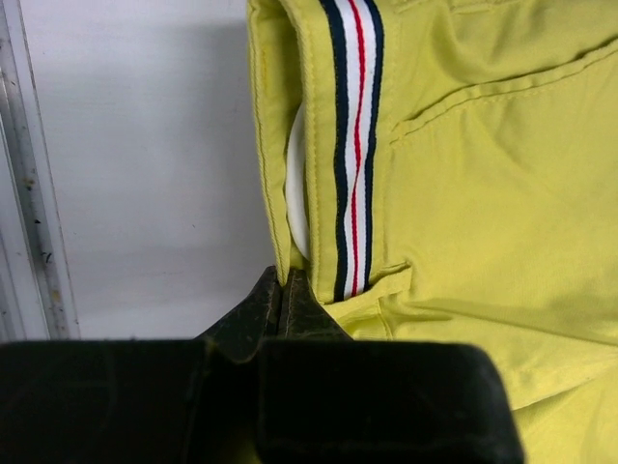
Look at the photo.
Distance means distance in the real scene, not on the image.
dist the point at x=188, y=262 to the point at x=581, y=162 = 8in.
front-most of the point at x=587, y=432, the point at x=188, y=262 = The point at x=188, y=262.
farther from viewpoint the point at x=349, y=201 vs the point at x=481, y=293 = The point at x=481, y=293.
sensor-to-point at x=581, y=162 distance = 7in.
